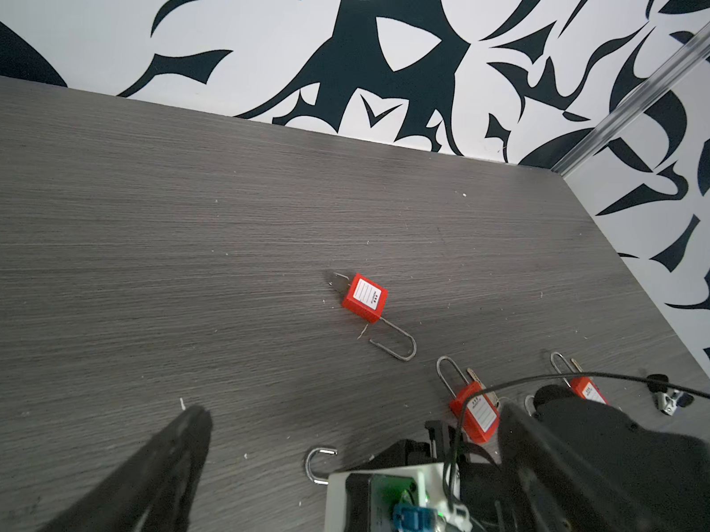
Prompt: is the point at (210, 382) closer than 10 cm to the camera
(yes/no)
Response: No

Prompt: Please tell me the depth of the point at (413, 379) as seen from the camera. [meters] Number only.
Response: 0.348

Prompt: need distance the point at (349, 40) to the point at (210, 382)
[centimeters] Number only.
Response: 45.6

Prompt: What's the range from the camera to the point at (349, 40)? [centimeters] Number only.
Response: 42.7

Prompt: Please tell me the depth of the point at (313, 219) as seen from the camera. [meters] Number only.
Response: 0.410

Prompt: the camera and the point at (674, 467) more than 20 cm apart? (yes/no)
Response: No

